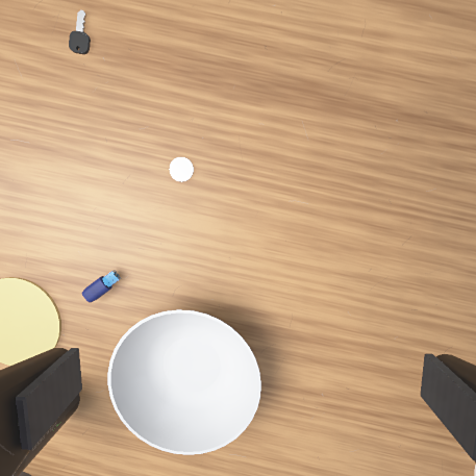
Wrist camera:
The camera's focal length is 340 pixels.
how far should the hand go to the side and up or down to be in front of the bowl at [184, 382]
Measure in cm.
7.3 centimeters left and 16.3 centimeters down in the gripper's own frame.

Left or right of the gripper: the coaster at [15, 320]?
Hmm, left.

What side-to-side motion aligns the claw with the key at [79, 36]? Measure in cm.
For the key at [79, 36]: 17.0 centimeters left.

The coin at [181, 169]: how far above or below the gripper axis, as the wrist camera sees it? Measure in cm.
Estimate: 7.1 centimeters up.

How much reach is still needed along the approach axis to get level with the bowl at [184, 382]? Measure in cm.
26.0 centimeters more.

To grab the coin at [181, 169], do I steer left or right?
I'd say left.

